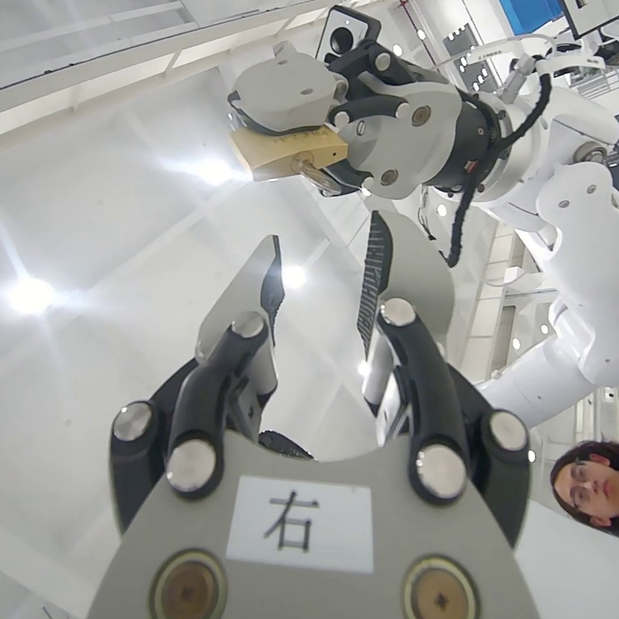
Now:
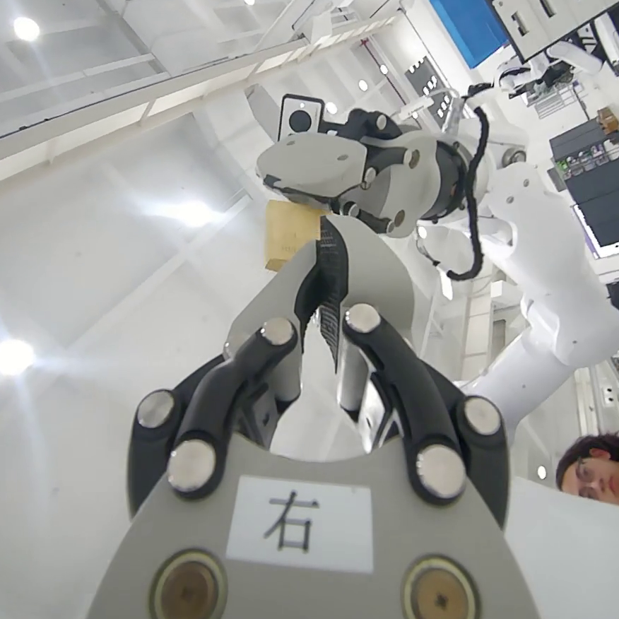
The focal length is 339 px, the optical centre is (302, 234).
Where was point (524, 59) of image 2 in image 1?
[577, 35]
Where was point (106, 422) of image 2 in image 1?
[117, 365]
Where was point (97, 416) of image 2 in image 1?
[109, 359]
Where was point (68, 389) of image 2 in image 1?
[83, 332]
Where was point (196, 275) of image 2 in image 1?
[212, 233]
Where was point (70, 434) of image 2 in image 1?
[83, 374]
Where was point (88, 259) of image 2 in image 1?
[108, 209]
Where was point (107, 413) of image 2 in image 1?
[119, 357]
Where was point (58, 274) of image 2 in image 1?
[78, 221]
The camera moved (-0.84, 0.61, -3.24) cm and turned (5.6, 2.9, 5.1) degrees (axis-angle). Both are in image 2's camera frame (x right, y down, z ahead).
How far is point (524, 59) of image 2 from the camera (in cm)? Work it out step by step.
In image 1: (577, 35)
Lens distortion: too large to triangulate
Depth ≈ 143.9 cm
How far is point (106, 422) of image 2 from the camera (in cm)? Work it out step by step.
In image 1: (117, 365)
Lens distortion: too large to triangulate
Depth ≈ 378.6 cm
